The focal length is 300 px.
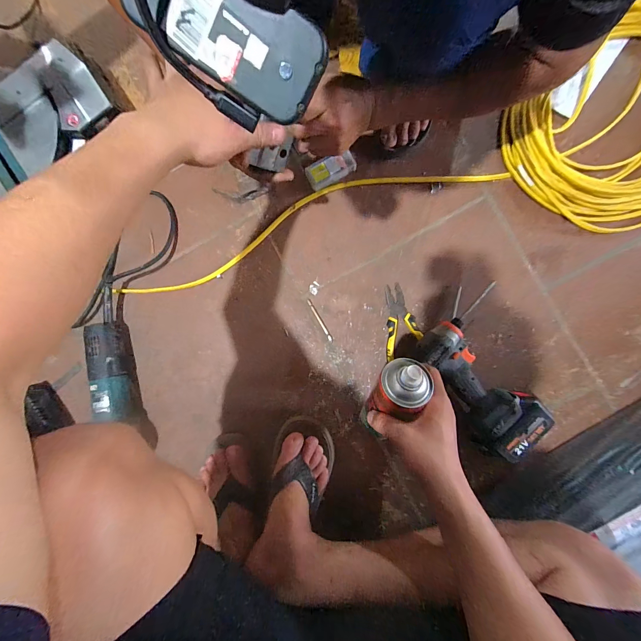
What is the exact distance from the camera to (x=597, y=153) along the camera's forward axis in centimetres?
55.4

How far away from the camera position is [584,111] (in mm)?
572

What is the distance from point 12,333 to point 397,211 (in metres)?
0.57

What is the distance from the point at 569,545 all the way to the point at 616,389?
320mm

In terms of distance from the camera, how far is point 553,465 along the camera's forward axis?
0.49 m

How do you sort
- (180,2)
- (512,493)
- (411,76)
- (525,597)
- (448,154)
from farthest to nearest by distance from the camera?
(448,154)
(512,493)
(411,76)
(525,597)
(180,2)

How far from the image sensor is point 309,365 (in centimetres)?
59.8

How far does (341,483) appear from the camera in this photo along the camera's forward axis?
0.59 meters

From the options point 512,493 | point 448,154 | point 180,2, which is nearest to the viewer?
point 180,2

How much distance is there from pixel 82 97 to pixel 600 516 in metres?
1.14

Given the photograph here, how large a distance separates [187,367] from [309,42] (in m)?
0.59

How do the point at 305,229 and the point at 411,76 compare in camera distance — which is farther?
the point at 305,229

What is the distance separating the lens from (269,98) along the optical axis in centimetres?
16.9

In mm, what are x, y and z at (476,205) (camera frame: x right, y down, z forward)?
(298, -219, 574)

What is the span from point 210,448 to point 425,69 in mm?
690

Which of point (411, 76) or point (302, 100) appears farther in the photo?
point (411, 76)

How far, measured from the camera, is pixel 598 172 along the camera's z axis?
0.56 metres

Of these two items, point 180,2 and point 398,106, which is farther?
point 398,106

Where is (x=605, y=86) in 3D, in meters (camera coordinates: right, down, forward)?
(0.537, -0.442, 0.566)

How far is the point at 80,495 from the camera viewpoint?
20.5 cm

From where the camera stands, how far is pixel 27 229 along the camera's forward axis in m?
0.20

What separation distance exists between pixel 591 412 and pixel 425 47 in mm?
635

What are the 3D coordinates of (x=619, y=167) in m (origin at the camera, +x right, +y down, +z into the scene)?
(0.547, -0.280, 0.550)
